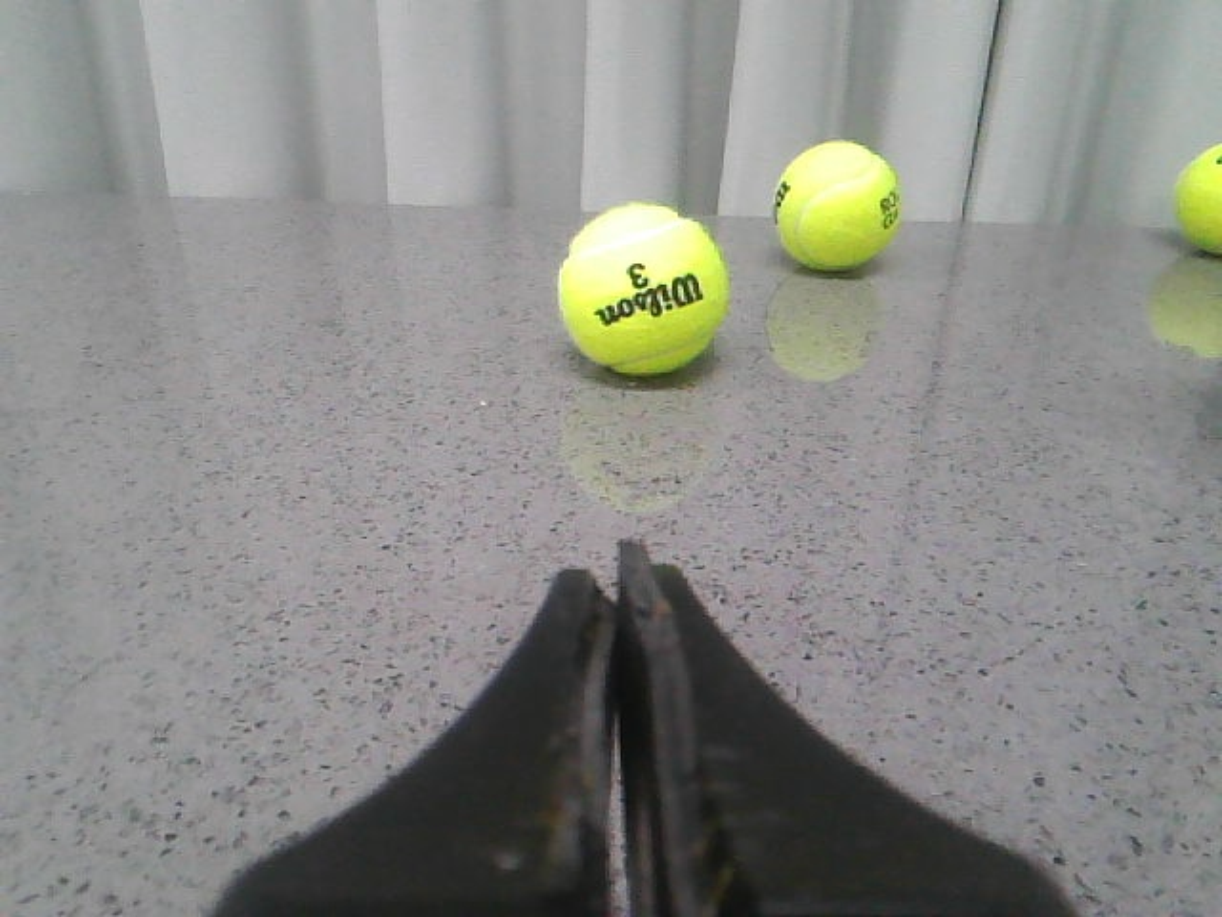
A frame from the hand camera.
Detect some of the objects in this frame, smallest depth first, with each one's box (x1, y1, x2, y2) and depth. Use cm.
- yellow tennis ball: [558, 203, 729, 376], 36.3 cm
- yellow tennis ball: [773, 139, 901, 271], 49.2 cm

